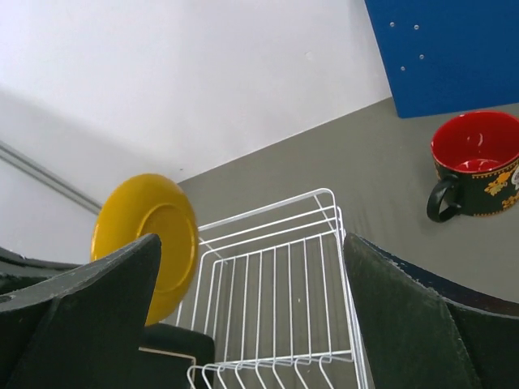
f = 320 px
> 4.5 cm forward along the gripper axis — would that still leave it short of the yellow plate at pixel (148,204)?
yes
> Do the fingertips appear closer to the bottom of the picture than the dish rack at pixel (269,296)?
no
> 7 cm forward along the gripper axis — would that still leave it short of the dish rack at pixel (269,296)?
yes
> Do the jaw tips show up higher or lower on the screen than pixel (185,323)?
higher
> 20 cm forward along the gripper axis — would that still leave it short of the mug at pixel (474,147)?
yes
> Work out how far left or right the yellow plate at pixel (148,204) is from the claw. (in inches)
left 3.8 in
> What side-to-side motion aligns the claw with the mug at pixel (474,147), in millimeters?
right 317 mm
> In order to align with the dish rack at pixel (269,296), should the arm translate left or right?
right
